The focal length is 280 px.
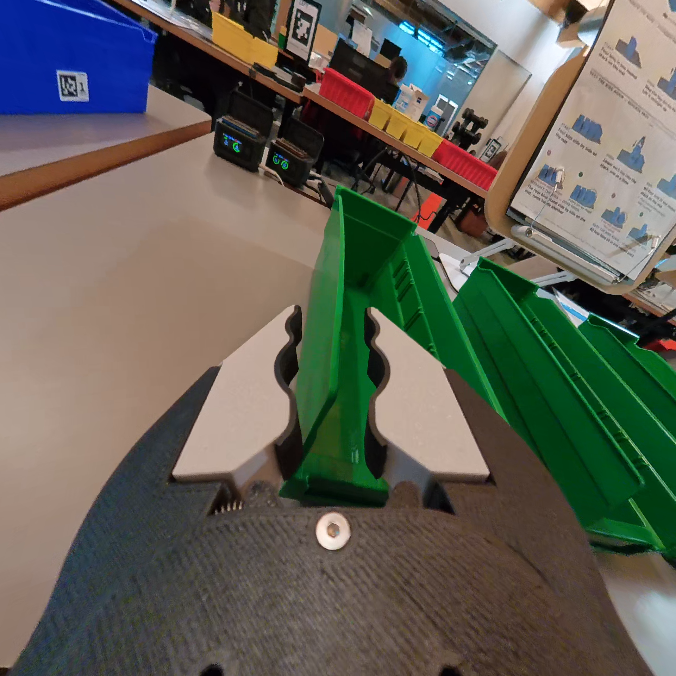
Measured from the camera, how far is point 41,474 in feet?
0.450

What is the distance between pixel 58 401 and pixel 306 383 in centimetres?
13.9

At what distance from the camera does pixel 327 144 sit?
1895 mm

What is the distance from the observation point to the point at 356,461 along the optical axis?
20.5 centimetres

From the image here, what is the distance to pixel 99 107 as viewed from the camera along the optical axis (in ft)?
1.278

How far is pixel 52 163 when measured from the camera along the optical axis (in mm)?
281

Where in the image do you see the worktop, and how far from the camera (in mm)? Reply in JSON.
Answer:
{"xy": [146, 292], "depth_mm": 235}

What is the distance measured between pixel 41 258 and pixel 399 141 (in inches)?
67.26

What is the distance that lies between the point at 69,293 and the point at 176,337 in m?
0.078

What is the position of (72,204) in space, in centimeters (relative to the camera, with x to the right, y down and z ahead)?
(-24.9, -12.5, 26.5)

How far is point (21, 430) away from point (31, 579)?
70 millimetres

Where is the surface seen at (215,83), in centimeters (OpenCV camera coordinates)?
(-63.2, -131.1, 146.4)

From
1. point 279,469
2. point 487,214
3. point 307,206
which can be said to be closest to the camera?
point 279,469

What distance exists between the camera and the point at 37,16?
28.1 centimetres

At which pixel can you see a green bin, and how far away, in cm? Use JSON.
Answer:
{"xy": [365, 256], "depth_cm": 35.5}

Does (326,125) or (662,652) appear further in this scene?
(326,125)

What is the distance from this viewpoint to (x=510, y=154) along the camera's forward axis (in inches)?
16.08

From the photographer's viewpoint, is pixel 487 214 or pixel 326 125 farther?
pixel 326 125

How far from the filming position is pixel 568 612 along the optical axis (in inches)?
1.64
